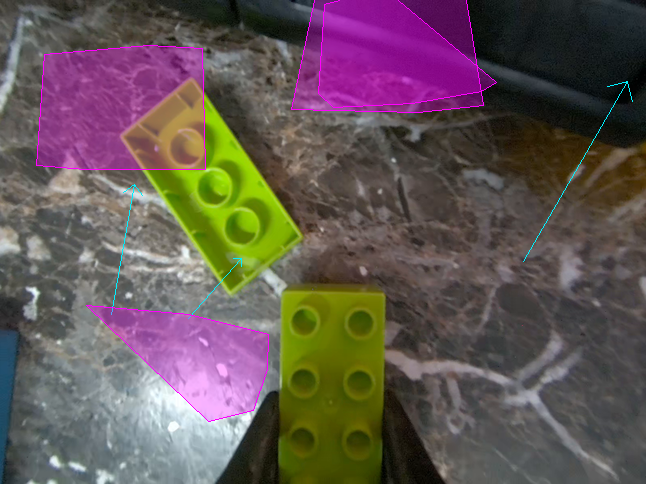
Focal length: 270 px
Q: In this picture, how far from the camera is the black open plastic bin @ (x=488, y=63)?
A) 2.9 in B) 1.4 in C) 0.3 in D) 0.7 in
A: A)
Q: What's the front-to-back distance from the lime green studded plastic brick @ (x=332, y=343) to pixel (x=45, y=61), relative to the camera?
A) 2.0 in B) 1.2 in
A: B)
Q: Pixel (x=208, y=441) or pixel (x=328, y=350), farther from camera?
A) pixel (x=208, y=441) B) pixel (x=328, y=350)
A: A)
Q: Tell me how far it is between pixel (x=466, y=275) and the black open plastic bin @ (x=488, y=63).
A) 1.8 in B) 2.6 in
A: B)
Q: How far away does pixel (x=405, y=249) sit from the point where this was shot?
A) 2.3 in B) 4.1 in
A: B)
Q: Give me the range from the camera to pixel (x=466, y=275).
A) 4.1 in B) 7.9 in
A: A)
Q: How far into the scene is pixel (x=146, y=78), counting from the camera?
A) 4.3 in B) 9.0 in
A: A)
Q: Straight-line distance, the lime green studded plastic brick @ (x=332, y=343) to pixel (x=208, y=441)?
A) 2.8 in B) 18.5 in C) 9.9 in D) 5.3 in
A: A)
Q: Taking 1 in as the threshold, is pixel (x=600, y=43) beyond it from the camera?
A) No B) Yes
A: B)
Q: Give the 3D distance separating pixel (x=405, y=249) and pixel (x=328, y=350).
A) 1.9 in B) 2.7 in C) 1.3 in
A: A)
